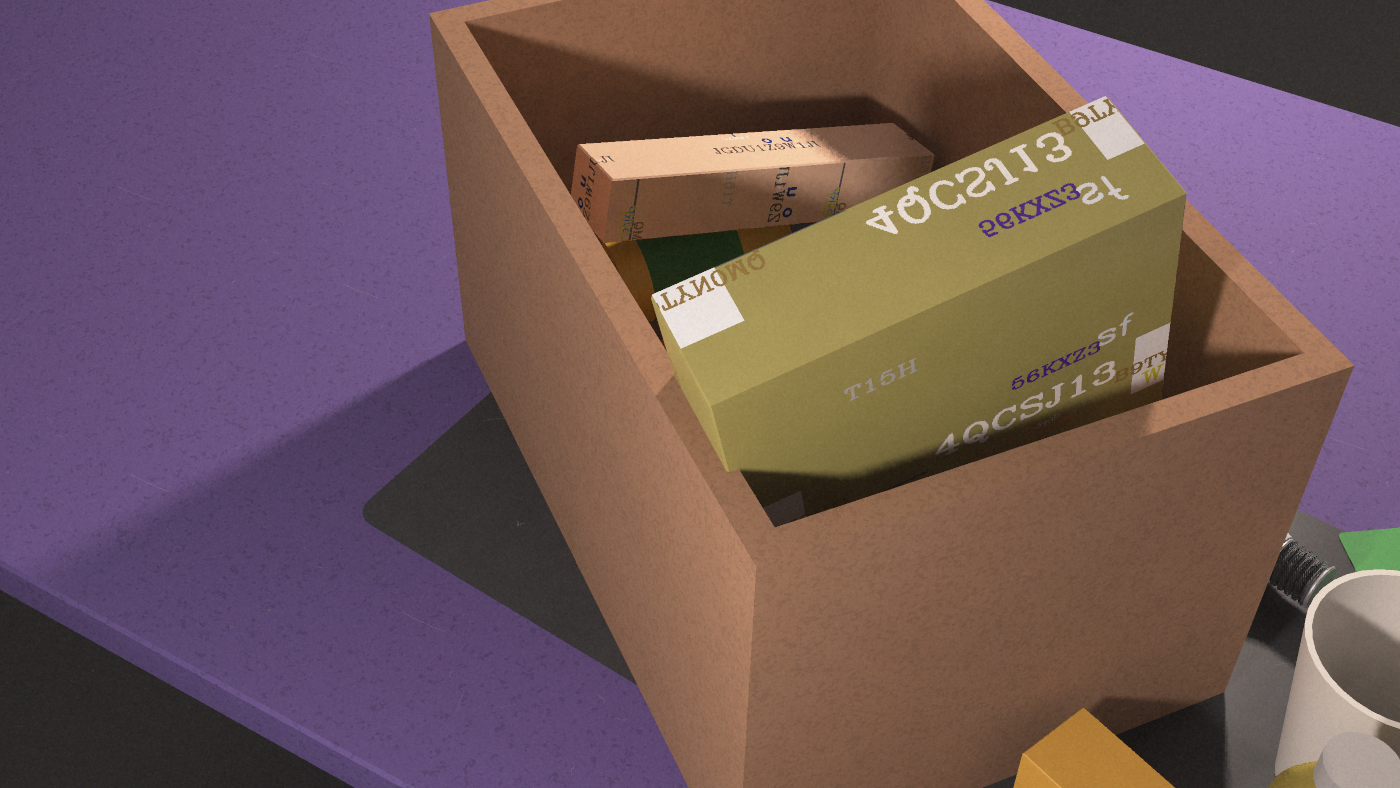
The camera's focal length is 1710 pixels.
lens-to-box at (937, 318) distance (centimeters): 60.5
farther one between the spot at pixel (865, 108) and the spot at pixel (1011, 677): spot at pixel (865, 108)
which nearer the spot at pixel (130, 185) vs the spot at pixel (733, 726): spot at pixel (733, 726)
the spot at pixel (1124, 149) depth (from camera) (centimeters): 62.4
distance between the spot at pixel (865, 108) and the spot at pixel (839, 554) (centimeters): 43.7
